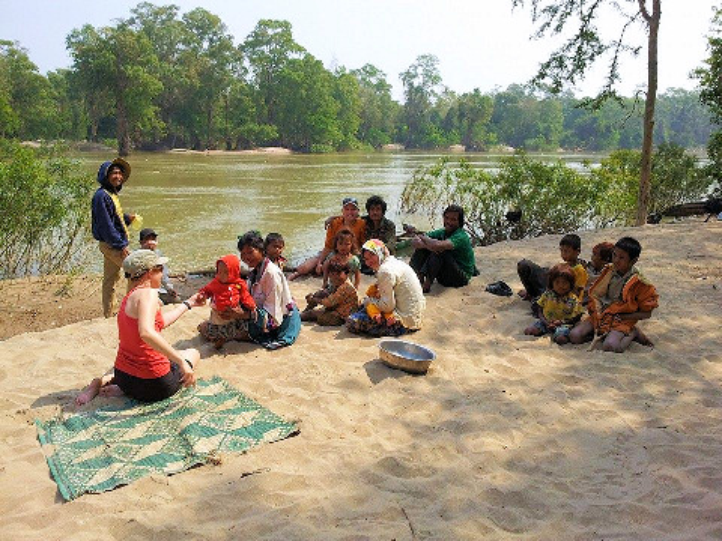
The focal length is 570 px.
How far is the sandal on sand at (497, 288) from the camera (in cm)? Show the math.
Endpoints: (485, 289), (513, 292)
Actual size ≈ 31.4 cm
Apparent size = √((513 - 485)² + (292 - 289)²) = 28 px
Distance from the camera = focal length · actual size / apparent size = 570 · 31.4 / 28 = 639.2 cm
